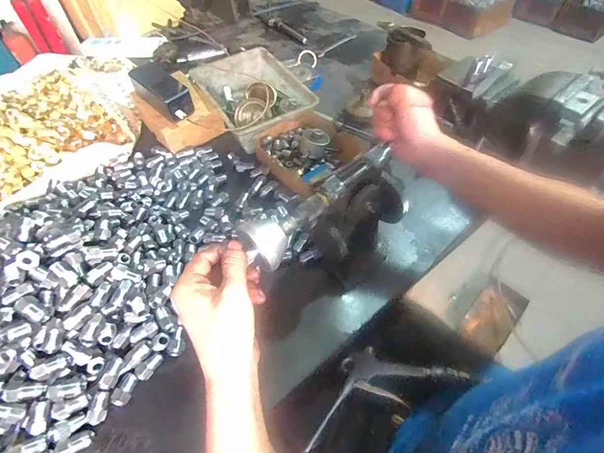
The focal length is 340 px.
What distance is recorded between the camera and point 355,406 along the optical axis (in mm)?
517

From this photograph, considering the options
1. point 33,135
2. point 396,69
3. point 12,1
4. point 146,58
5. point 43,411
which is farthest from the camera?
point 12,1

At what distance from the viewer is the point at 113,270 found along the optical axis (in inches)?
16.85

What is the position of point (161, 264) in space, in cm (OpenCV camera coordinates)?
(-18.9, 5.1, 46.0)

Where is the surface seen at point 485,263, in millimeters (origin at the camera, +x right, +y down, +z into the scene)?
(622, 126, 1167)

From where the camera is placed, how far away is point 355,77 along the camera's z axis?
820 millimetres

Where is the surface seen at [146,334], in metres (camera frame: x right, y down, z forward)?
(-0.190, 0.132, 0.420)

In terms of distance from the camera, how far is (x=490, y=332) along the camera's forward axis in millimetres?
1056

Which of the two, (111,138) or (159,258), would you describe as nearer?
(159,258)

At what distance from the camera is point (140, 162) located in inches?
25.21

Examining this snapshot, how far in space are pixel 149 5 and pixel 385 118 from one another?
1980 mm

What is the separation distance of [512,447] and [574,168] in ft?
1.510

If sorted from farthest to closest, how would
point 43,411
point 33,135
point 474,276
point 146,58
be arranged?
point 474,276, point 146,58, point 33,135, point 43,411

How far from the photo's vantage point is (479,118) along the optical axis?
583 millimetres

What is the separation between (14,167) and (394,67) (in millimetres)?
759

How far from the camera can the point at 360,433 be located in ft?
1.647

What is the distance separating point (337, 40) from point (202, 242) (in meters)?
0.711

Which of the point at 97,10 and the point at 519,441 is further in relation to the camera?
the point at 97,10

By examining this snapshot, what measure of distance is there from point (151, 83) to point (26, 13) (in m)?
1.776

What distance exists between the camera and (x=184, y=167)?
62.8 cm

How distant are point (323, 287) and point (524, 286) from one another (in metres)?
0.939

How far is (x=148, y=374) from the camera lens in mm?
410

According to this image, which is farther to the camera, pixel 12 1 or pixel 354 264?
pixel 12 1
